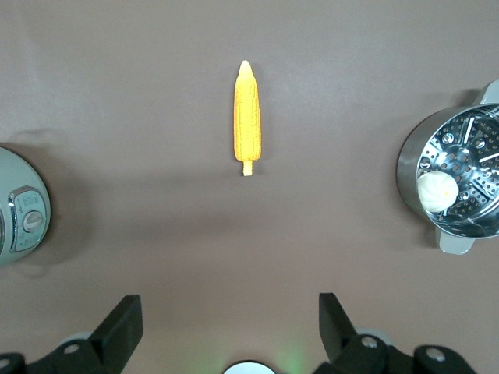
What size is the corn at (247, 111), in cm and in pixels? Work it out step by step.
Real size ≈ 20.6 cm
Opposite edges: (247, 61), (247, 175)
Size in the image = 175 - 61 = 114 px
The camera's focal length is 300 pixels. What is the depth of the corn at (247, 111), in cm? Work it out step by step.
Depth = focal length · real size / size in the image = 300 · 20.6 / 114 = 54.2 cm
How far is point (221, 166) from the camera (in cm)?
60.4
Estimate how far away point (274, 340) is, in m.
0.677
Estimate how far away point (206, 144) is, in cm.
59.7
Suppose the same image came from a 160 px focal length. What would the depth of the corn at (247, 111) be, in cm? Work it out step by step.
Depth = focal length · real size / size in the image = 160 · 20.6 / 114 = 28.9 cm
